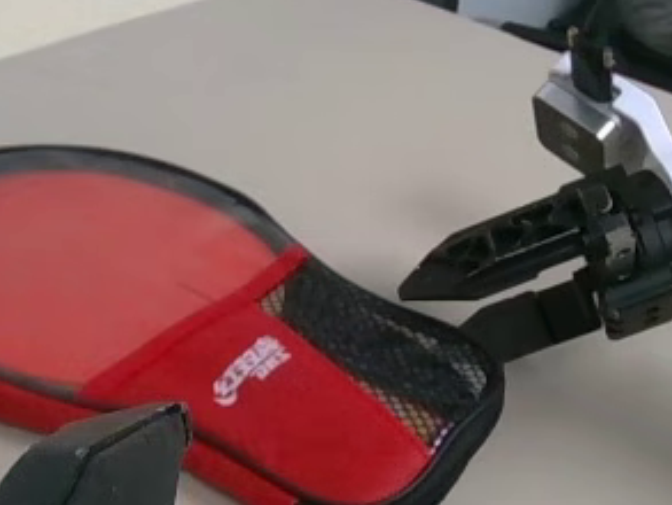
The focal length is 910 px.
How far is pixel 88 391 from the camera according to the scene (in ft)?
1.04

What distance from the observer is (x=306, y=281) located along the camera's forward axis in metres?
0.40

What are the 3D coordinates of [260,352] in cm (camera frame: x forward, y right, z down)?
(35.0, -2.9, 3.9)

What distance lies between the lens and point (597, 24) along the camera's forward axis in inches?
13.55

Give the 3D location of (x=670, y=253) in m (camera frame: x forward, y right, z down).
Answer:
(0.324, 0.122, 0.000)

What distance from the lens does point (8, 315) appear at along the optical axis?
34.8cm

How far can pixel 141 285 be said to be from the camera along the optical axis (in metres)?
0.38

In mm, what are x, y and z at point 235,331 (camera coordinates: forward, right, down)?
(359, -40, 32)

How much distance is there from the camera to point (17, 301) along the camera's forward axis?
0.36m

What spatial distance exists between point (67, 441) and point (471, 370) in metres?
0.29

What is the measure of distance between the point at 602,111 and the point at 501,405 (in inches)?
4.67

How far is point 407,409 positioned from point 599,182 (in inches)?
4.40

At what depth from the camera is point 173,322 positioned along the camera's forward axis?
1.190 ft

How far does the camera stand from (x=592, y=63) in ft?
1.11

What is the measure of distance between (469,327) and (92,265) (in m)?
0.16

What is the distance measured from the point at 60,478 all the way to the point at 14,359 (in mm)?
269

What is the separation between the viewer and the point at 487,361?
361 mm
